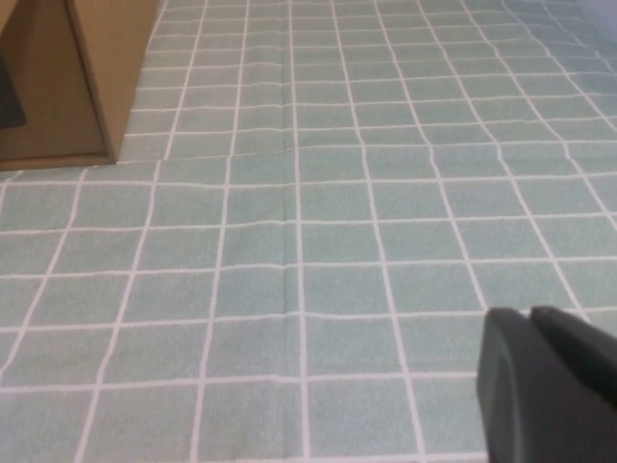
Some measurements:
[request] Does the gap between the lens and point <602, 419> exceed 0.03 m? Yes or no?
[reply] yes
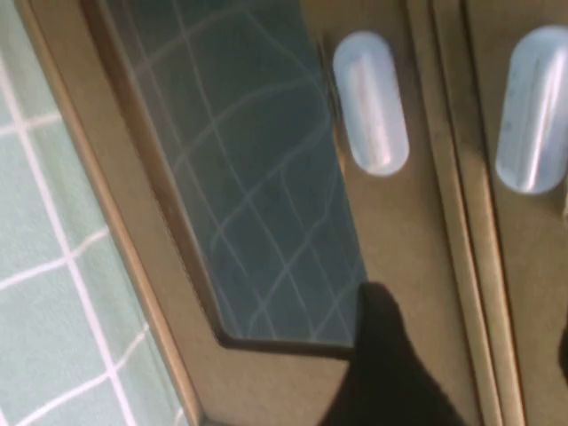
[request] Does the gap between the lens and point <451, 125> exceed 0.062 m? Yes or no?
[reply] yes
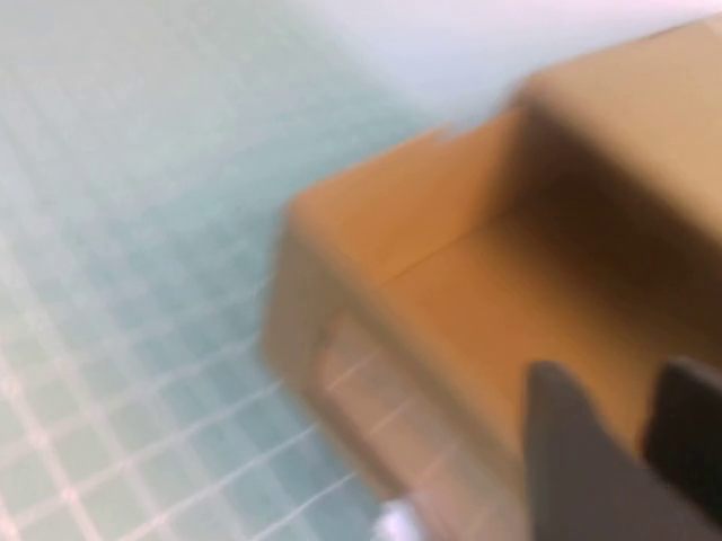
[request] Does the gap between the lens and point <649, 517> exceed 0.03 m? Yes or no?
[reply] yes
